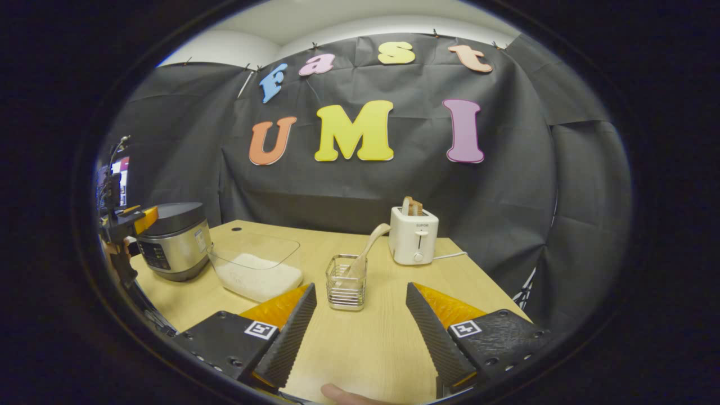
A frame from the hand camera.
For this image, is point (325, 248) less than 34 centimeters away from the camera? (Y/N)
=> N
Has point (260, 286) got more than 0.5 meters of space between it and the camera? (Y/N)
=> N
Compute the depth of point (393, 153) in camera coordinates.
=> 68.0 centimeters from the camera.
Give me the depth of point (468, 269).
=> It's about 44.9 centimeters away.
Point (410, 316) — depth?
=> Around 27.8 centimeters.
